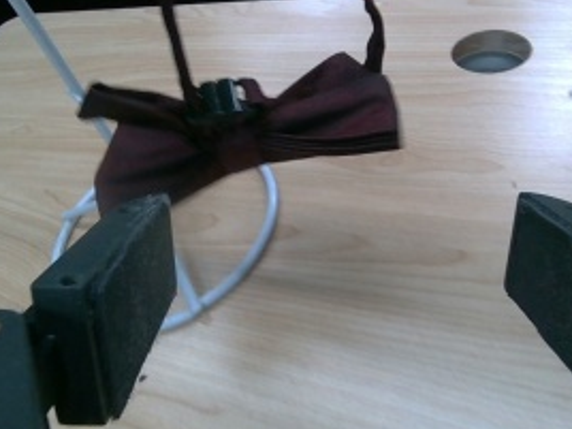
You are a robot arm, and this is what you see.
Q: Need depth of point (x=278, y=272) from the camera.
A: 9.1 inches
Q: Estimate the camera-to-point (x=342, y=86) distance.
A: 5.8 inches
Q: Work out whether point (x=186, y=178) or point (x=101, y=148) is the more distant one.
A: point (x=101, y=148)
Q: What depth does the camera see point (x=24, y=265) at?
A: 11.0 inches
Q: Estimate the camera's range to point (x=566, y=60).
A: 10.7 inches
